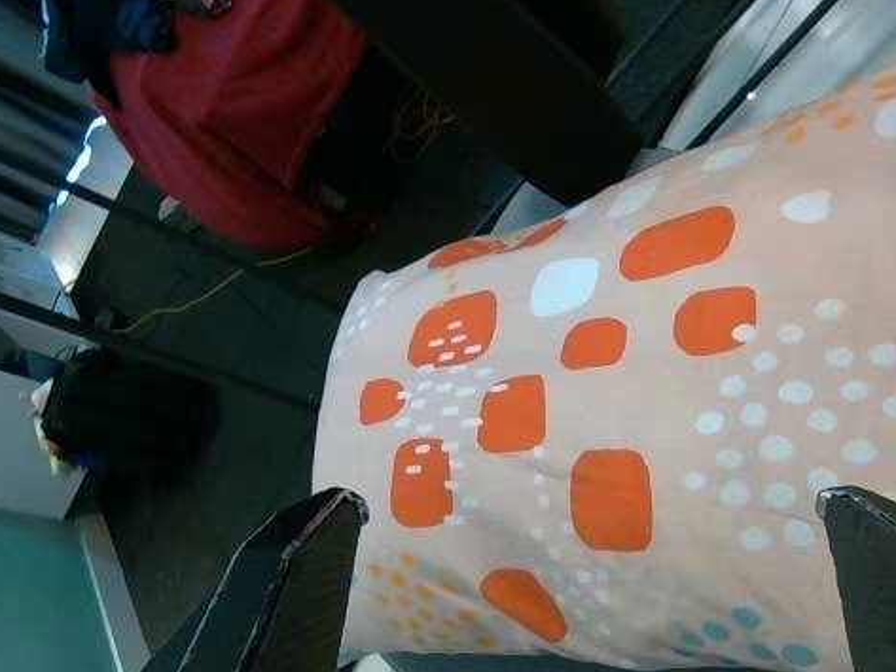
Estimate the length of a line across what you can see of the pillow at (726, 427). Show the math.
Real span ≈ 36.0 cm
Edge pixels: (726, 139), (726, 665)
Span in the image = 665 − 139 = 526 px
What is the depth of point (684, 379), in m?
0.465
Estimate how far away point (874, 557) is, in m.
0.099
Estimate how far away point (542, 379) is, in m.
0.535
